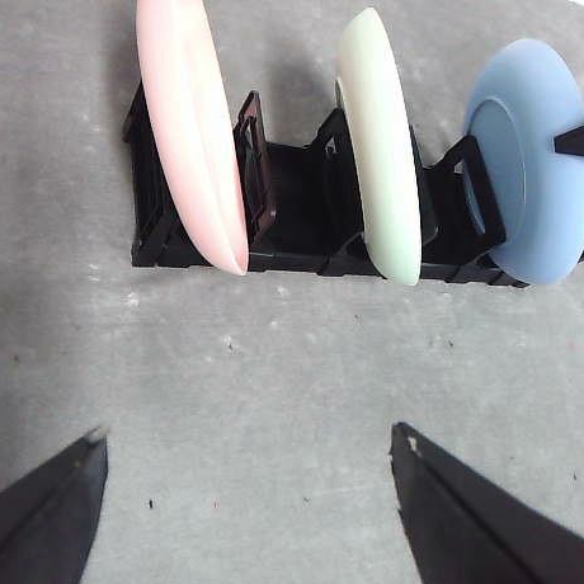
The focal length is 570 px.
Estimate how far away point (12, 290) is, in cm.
37.4
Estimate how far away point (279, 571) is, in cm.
38.2
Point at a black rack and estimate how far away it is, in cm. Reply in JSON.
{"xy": [301, 189], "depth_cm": 49.1}
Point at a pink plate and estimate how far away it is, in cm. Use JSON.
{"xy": [183, 85], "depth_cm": 28.0}
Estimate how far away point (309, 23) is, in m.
0.594
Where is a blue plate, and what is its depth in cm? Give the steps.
Pixel: (527, 100)
Edges: (510, 44), (558, 281)
Size in pixels = sqrt((558 - 510)^2 + (281 - 44)^2) = 242 px
True size: about 18.2 cm
Depth = focal length * true size / size in pixels = 570 * 18.2 / 242 = 42.9 cm
